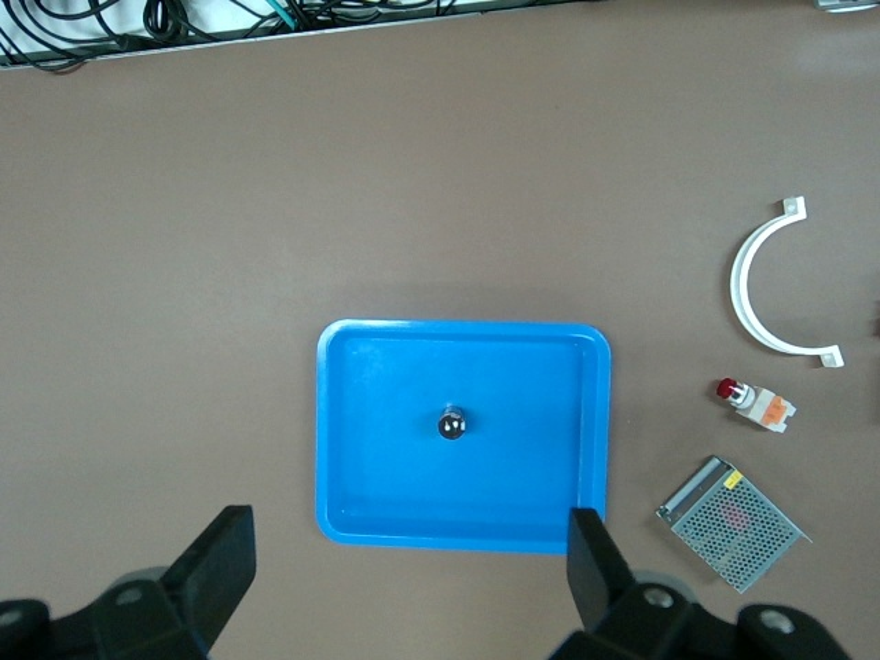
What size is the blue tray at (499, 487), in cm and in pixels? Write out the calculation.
Real span ≈ 33.1 cm
Edges: (318, 432), (607, 440)
Apparent span = sqrt((607 - 318)^2 + (440 - 432)^2) = 289 px
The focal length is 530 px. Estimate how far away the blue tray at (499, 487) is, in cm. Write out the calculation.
Depth = focal length * real span / apparent span = 530 * 33.1 / 289 = 60.7 cm
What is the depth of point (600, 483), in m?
0.606
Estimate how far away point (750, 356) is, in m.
0.622
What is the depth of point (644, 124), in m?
0.618
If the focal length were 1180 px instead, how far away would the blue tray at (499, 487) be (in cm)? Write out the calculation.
Depth = focal length * real span / apparent span = 1180 * 33.1 / 289 = 135.1 cm
